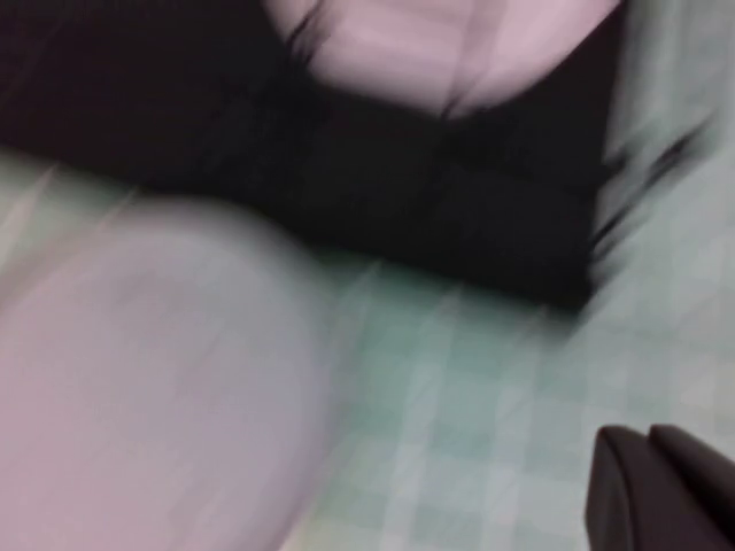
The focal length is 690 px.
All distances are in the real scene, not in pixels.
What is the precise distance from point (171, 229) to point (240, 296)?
0.052 metres

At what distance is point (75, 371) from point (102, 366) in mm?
12

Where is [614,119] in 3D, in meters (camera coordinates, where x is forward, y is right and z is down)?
(0.436, 0.160, -0.102)

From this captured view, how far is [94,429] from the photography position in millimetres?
327

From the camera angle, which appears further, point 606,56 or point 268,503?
point 606,56

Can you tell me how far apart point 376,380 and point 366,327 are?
0.030 metres

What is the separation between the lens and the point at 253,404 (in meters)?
0.341

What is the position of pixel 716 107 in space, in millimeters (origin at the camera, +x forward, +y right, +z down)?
(460, 235, -116)

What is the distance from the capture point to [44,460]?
318mm

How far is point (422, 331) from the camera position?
14.73 inches

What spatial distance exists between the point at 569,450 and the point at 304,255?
0.172m

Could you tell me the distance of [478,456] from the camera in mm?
349

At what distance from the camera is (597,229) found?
1.323 feet

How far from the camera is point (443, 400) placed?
0.360m

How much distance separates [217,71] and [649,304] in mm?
285

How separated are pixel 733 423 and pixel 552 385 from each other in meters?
0.100

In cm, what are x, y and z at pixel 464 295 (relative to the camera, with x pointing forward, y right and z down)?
(38.4, 5.9, 0.7)

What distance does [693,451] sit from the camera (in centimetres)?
10.2

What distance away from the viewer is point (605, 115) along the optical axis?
433 millimetres
